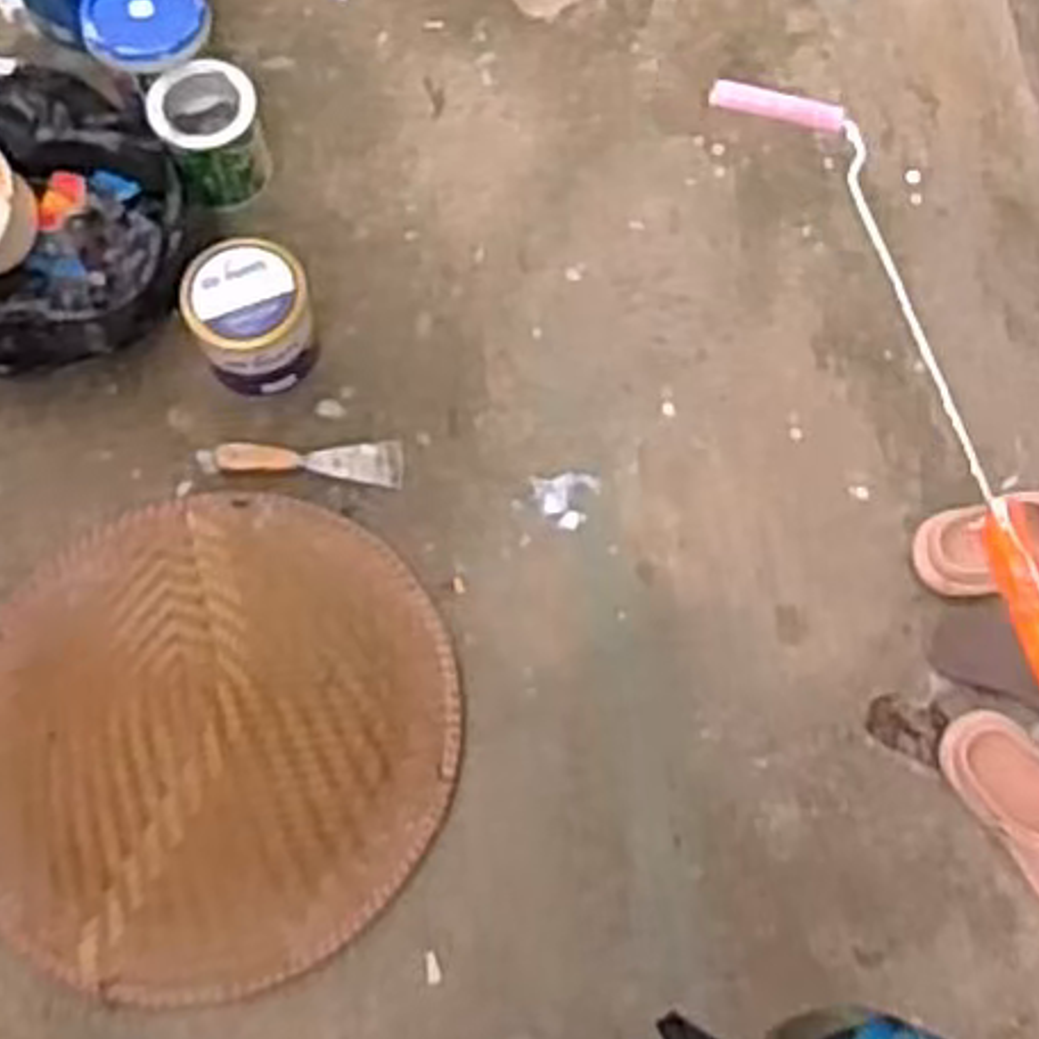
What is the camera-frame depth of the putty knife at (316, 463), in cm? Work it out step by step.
Opposite edges: (201, 465), (402, 465)
Physical size across the view ≈ 19.3 cm
Size in pixels = 402 - 201 = 201 px
Focal length ≈ 1510 px
Distance = focal length * physical size / size in pixels = 1510 * 19.3 / 201 = 145.0 cm
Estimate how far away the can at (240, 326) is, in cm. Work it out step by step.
Opposite edges: (249, 237), (249, 395)
Physical size across the view ≈ 15.1 cm
Size in pixels = 395 - 237 = 158 px
Distance = focal length * physical size / size in pixels = 1510 * 15.1 / 158 = 144.3 cm
